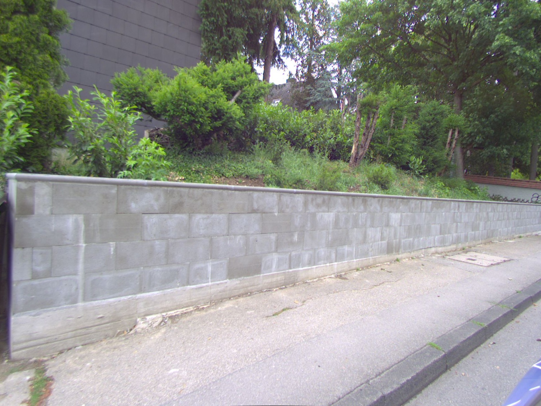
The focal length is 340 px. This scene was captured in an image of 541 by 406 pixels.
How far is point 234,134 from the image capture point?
26.1 ft

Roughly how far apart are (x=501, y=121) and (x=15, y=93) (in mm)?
18678

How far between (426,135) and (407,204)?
23.8ft

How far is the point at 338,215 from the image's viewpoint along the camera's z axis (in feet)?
17.0

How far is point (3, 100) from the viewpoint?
3751mm

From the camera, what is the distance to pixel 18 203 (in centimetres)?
264

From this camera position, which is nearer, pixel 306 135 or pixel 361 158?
pixel 306 135

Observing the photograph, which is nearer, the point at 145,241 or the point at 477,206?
the point at 145,241

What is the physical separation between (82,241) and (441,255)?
6.73 m

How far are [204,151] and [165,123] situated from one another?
2.87 feet

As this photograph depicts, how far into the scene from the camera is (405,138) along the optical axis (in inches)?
437

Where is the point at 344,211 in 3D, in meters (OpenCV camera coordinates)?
(1.17, 0.12, 5.26)

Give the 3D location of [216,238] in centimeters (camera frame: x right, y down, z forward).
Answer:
(-60, 38, 377)

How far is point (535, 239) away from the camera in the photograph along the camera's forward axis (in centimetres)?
1116

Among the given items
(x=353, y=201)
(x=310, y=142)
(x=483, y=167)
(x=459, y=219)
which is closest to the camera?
(x=353, y=201)

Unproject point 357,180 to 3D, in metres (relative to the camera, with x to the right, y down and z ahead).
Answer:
(2.32, -0.59, 8.89)

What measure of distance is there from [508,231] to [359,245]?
817cm

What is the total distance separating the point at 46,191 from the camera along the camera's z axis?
108 inches

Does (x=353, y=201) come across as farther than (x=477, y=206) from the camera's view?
No

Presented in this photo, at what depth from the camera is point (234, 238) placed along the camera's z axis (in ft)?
13.0

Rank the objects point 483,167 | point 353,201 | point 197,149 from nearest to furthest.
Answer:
point 353,201 < point 197,149 < point 483,167

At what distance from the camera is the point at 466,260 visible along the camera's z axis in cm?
688

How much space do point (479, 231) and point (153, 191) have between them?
9.06 m
